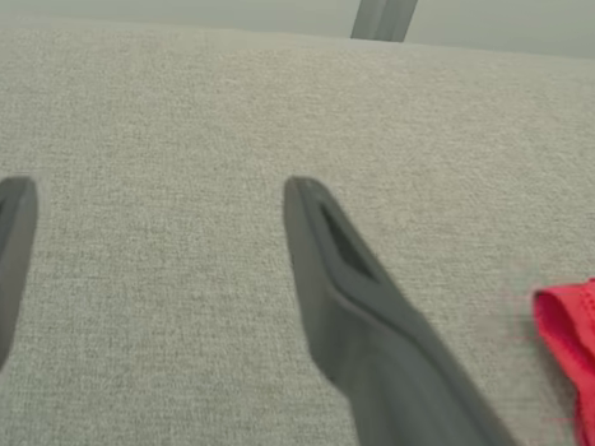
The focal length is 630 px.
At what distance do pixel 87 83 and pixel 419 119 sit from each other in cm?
19.8

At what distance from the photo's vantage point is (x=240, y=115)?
353 mm

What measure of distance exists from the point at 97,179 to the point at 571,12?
77.2 centimetres

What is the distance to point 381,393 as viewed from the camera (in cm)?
7.8

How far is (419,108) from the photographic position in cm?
40.5

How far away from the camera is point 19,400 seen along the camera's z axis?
0.197 m

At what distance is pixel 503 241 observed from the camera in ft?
1.035

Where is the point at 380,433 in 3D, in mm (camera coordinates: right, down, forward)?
(9, 24, 78)

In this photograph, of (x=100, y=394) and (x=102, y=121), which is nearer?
(x=100, y=394)

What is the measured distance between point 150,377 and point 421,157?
0.659 ft

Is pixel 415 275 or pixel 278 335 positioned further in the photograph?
pixel 415 275

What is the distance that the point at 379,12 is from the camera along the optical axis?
815mm

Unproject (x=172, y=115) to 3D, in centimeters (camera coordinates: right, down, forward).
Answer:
(-6.7, -6.0, 33.9)

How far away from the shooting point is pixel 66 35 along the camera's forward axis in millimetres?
412

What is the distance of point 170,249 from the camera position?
0.261m

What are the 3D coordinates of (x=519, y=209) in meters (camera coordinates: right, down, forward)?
(0.104, -0.008, 0.337)

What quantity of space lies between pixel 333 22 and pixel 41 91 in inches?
21.25

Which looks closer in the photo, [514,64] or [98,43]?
[98,43]

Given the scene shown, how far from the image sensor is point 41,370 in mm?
206

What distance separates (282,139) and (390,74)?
139mm

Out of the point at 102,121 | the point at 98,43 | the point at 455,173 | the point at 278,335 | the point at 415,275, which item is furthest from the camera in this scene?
the point at 98,43

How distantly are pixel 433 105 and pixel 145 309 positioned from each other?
248 mm

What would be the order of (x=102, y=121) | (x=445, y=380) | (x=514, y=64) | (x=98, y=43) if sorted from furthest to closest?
(x=514, y=64) → (x=98, y=43) → (x=102, y=121) → (x=445, y=380)
